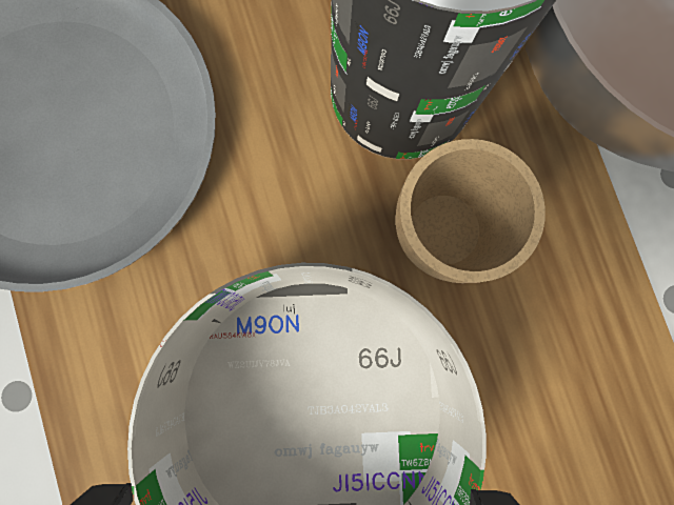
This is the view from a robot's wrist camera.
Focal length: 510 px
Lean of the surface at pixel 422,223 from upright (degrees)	90
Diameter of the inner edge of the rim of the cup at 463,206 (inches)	1.7
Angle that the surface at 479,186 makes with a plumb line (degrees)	12
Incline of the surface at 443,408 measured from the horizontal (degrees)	82
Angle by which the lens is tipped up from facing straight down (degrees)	7
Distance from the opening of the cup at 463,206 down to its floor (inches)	1.7
